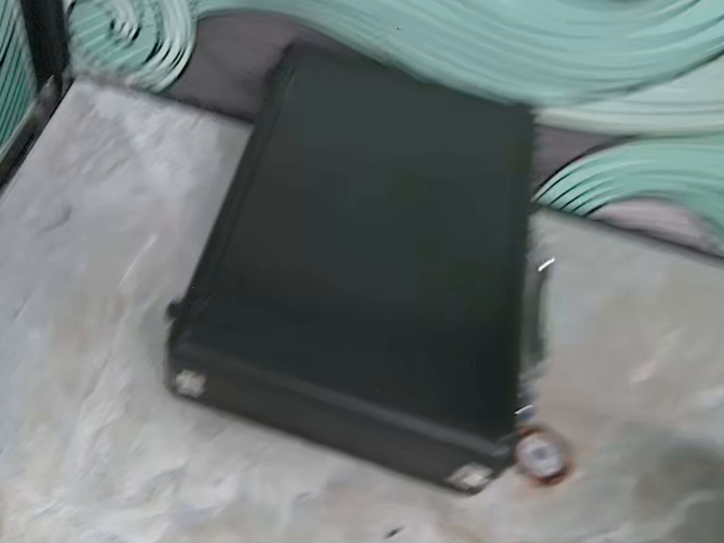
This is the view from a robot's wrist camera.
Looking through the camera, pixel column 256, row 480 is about 360 millimetres away.
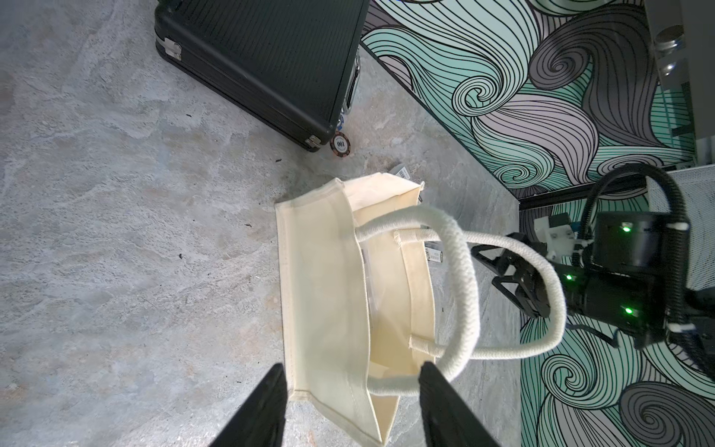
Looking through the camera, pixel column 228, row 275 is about 291 millimetres away.
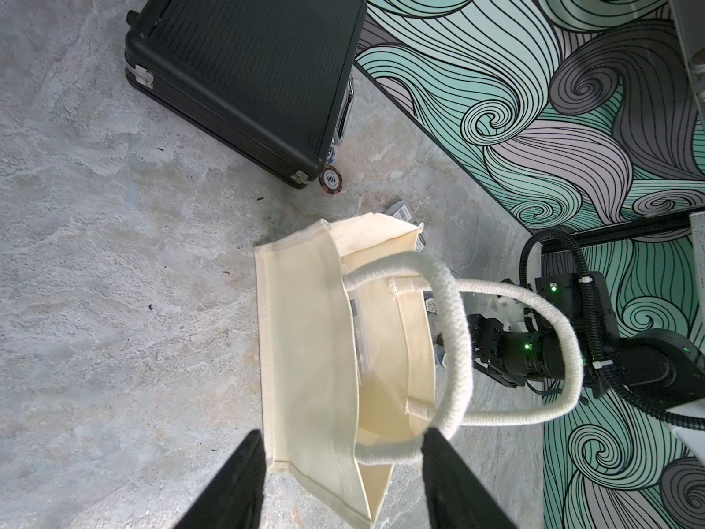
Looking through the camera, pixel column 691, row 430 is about 283 millimetres away.
